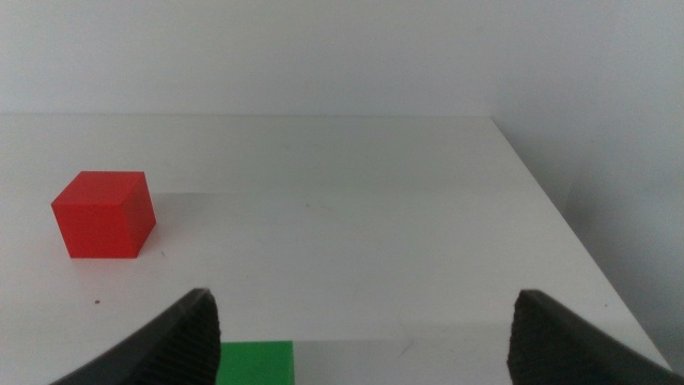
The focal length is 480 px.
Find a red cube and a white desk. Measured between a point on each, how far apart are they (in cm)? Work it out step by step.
Red cube: pixel (103, 214), depth ≈ 36.0 cm
White desk: pixel (353, 214), depth ≈ 43.4 cm
Difference across the image ≈ 18.8 cm
Depth difference = 43.4 − 36.0 = 7.4 cm
Distance = √(difference across the image² + depth difference²) = √(18.8² + 7.4²) = 20.2 cm
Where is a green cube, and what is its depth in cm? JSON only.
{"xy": [254, 362], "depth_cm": 23.0}
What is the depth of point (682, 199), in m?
0.47
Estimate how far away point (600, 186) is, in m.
0.61
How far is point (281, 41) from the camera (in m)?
0.58
